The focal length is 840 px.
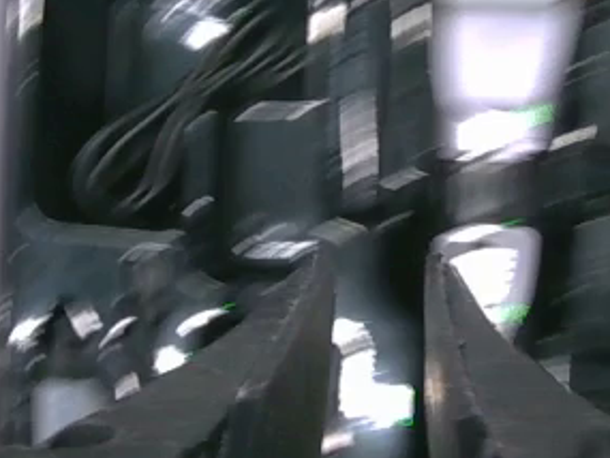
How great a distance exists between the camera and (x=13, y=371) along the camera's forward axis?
0.299 m

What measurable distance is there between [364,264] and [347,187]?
0.081 feet

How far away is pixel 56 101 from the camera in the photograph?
0.297 metres

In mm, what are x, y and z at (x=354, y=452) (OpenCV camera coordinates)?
(16, 70, 270)

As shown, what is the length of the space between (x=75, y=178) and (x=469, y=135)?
0.465ft

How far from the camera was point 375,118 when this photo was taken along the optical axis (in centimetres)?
25.8

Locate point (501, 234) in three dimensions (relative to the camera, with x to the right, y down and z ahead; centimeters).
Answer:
(6.0, 0.2, 25.1)

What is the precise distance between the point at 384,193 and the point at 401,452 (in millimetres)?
81

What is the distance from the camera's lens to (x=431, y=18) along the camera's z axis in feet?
0.829

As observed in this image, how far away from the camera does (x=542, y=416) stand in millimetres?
80

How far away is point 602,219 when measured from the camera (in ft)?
0.791

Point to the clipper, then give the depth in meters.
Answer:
(495, 86), 0.250 meters

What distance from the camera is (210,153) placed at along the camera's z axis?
0.923 feet

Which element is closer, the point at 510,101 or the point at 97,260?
the point at 510,101

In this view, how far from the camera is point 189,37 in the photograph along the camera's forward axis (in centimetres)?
27.9

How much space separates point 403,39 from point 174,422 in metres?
0.193

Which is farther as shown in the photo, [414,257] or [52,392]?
[52,392]

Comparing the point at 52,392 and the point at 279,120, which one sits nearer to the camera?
the point at 279,120
